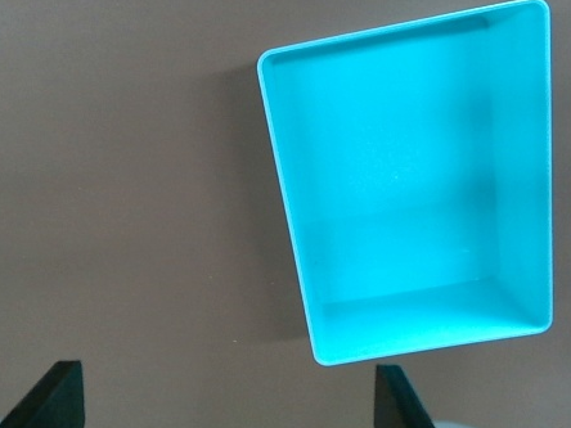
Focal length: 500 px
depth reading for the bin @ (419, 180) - 553 mm
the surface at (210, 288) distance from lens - 599 mm
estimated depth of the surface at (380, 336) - 539 mm
